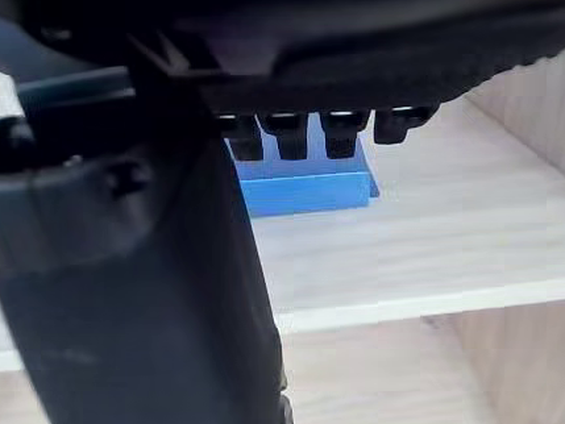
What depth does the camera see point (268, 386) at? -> Around 7.0 cm
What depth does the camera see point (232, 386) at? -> Around 6.1 cm
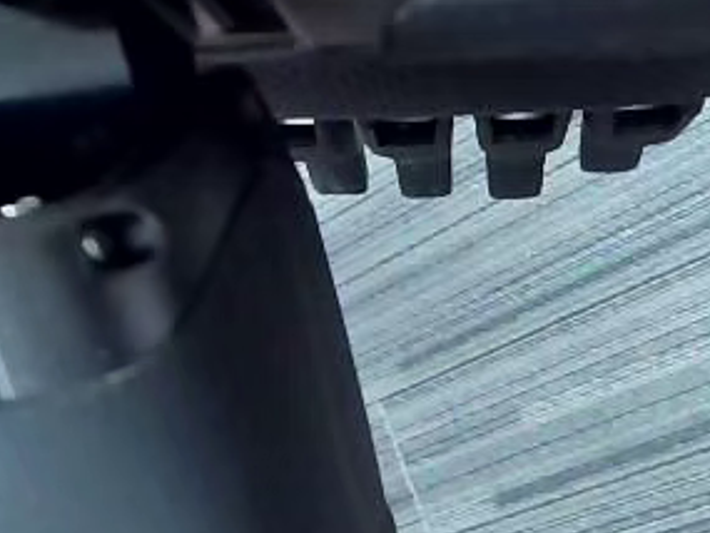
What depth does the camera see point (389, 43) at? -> Around 6.3 cm
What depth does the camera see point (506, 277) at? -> Around 63.2 cm
